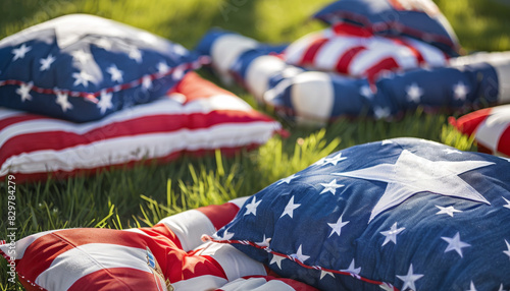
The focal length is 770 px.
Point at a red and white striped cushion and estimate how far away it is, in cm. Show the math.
Pixel: (360, 52)
Edges: (287, 50), (446, 56)
Apparent size = √((446 - 287)² + (56 - 50)²) = 159 px
Real size ≈ 38.0 cm
Depth = focal length × real size / apparent size = 770 × 38.0 / 159 = 184.0 cm
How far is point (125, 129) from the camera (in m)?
1.38
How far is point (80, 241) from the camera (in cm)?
97.8
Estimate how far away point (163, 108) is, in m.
1.45
